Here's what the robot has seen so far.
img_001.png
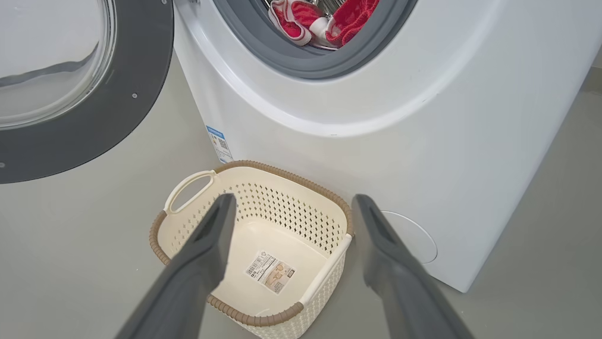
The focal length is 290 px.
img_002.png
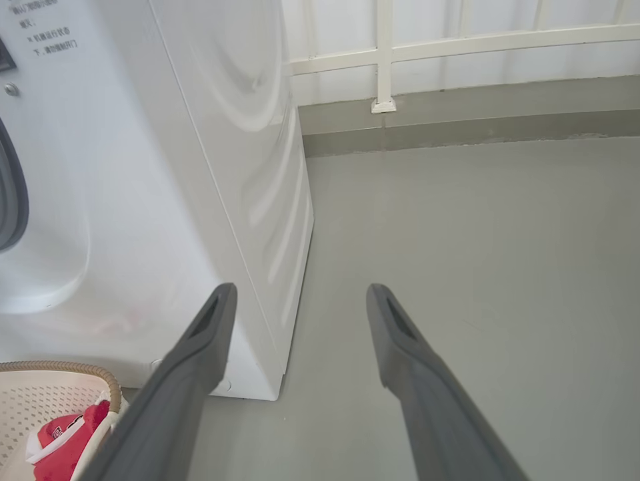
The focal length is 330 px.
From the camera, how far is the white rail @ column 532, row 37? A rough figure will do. 33 inches.
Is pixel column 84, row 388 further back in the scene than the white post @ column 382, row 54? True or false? False.
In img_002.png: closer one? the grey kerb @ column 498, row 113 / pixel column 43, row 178 Pixel column 43, row 178.
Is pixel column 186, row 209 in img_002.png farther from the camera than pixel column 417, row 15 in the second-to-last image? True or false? False.
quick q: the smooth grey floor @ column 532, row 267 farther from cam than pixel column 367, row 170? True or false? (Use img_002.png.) False.
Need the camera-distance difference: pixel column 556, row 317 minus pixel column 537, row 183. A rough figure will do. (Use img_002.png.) -10 inches.
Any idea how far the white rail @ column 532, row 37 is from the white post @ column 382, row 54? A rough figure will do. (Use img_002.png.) 14 inches.
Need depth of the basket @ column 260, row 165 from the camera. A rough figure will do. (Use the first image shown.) 20 inches.
